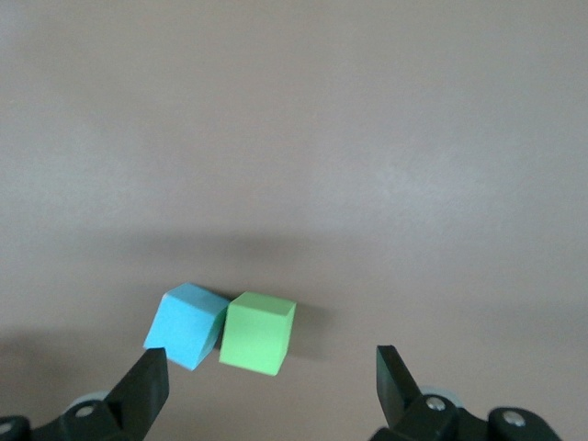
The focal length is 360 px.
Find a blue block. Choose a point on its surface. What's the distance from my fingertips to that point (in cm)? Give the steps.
Where the fingertips would meet: pixel (272, 351), depth ≈ 16.4 cm
Blue block: pixel (188, 321), depth ≈ 35.3 cm
Forward = object depth − fingertip depth = 35.3 − 16.4 = 18.9 cm
Right of the fingertips ≈ -9.6 cm
Down from the fingertips ≈ 3.9 cm
Total distance = √(forward² + right² + down²) = √(18.9² + (-9.6)² + 3.9²) = 21.6 cm
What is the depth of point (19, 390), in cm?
44.0
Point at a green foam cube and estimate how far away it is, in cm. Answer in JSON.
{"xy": [258, 325], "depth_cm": 34.4}
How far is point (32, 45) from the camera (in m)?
0.432
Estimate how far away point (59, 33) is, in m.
0.428
